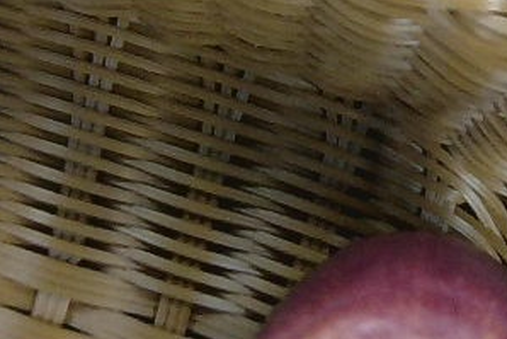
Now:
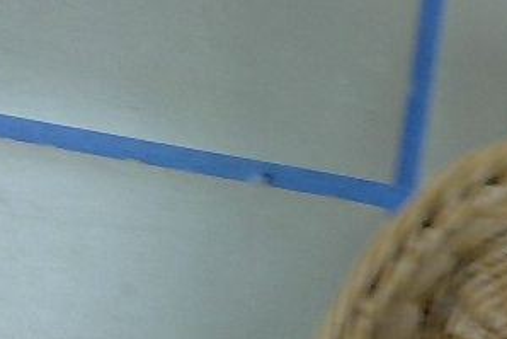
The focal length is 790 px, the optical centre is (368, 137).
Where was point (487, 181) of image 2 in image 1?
out of view
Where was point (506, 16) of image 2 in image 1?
out of view
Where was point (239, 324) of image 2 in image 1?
out of view
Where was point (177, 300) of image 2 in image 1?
out of view
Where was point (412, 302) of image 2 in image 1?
out of view
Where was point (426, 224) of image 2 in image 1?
out of view
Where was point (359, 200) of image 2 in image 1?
out of view
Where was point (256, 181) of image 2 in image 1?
out of view
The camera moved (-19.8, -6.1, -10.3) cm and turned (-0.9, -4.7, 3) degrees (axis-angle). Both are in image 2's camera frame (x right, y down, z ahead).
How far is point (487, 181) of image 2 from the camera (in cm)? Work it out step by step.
In image 1: out of view, so can't triangulate
Depth ≈ 25.1 cm
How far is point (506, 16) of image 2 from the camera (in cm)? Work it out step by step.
In image 1: out of view, so can't triangulate
Depth ≈ 31.8 cm
